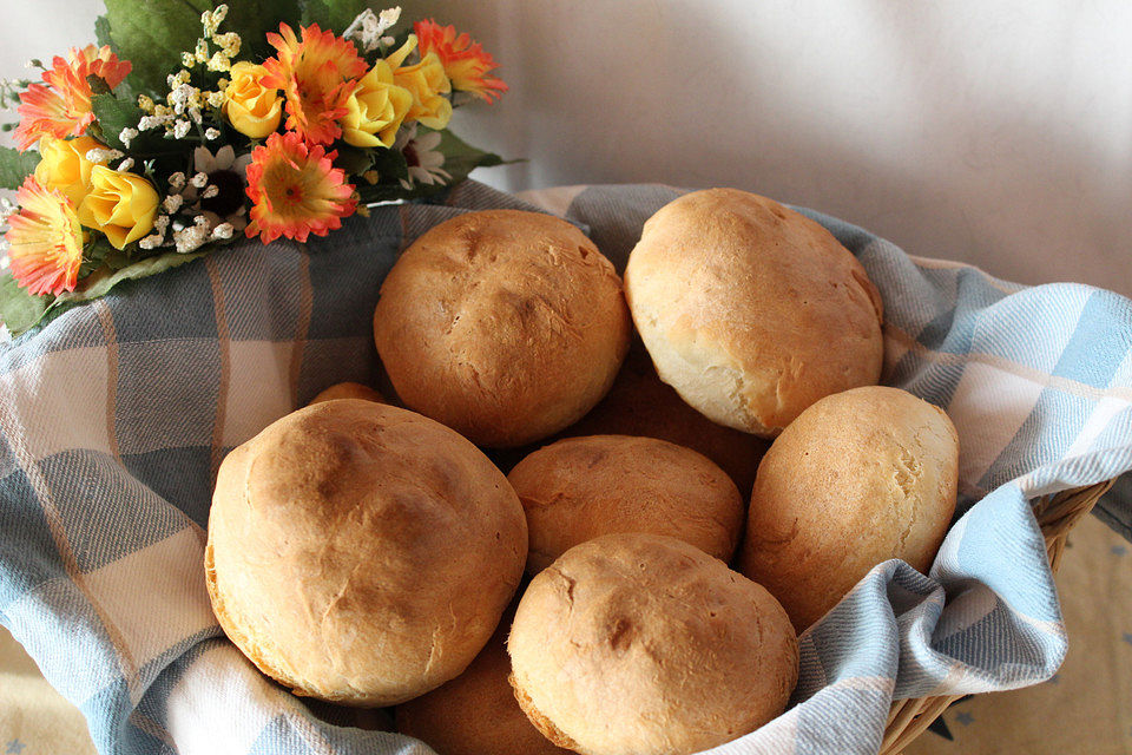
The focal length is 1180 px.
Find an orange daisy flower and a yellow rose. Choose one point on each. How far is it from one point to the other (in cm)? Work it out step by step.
Orange daisy flower: pixel (314, 79), depth: about 47.5 cm
Yellow rose: pixel (375, 109), depth: about 48.4 cm
Offset across the image: about 2.5 cm
Depth offset = 48.4 - 47.5 = 0.9 cm
Total distance = sqrt(offset across the image^2 + depth offset^2) = sqrt(2.5^2 + 0.9^2) = 2.7 cm
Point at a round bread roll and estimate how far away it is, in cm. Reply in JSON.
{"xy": [361, 552], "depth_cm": 37.0}
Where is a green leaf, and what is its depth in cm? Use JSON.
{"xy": [125, 274], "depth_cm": 44.5}
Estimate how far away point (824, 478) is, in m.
0.424
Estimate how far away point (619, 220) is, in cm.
55.7
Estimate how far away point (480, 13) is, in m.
0.586
